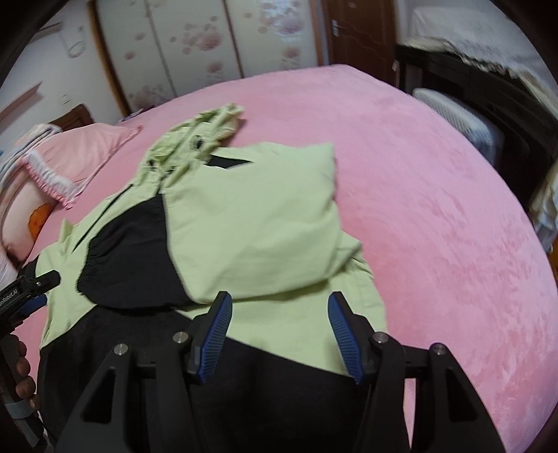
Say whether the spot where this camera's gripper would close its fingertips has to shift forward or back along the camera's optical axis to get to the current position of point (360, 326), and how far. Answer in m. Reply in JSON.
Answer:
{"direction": "back", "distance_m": 0.046}

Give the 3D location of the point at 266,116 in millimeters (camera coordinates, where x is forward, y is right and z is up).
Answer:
(475, -34, 313)

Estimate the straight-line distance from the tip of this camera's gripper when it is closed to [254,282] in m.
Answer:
0.061

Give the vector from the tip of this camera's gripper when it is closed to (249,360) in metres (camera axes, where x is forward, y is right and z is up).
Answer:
(0.027, -0.026, -0.064)

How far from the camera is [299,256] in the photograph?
0.185m

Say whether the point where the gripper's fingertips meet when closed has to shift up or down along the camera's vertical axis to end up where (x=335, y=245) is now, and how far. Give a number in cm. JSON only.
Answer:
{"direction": "up", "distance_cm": 3.2}

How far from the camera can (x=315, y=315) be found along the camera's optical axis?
172 millimetres

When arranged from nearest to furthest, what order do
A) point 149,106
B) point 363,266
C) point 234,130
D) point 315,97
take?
point 363,266
point 234,130
point 315,97
point 149,106

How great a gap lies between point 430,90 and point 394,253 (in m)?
1.431

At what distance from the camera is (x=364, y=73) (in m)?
0.744

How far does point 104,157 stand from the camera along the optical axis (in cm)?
62.3

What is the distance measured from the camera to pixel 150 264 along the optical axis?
8.94 inches

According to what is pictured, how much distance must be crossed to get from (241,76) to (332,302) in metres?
2.126

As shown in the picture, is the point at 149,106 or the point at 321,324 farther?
the point at 149,106

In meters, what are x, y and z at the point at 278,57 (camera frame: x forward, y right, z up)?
(1.381, -0.014, 1.616)

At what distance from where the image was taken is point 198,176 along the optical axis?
1.094 feet

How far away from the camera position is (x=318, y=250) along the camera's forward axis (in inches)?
7.28

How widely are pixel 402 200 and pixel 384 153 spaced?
114 millimetres

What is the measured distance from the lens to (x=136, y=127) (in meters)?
0.829

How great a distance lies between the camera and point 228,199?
0.276 metres

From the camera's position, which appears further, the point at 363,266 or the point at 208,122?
the point at 208,122

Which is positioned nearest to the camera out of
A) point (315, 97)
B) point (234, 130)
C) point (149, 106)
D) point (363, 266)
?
point (363, 266)

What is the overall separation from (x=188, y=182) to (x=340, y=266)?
0.917ft

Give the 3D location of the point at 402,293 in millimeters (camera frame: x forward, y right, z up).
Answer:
(173, 115, -50)

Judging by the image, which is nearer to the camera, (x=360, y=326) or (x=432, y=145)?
(x=360, y=326)

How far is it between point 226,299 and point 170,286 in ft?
0.415

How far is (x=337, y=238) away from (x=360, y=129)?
0.963ft
